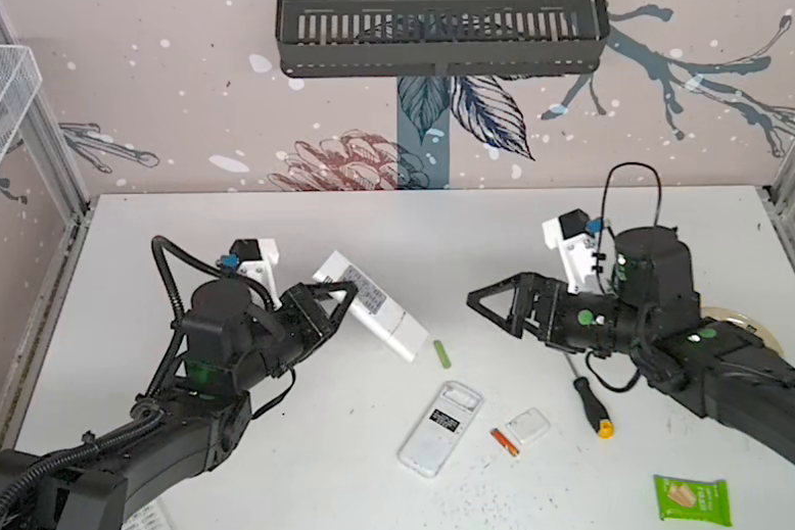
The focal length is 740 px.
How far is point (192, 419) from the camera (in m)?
0.649
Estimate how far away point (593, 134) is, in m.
1.190
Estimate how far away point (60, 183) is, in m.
1.199
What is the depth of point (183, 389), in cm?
72.9
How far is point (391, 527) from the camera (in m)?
0.880
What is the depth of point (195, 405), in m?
0.686
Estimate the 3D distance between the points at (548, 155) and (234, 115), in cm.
50.7
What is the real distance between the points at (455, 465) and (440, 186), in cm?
50.3
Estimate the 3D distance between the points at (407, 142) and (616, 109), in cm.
33.0
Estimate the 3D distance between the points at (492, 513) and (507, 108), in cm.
60.3
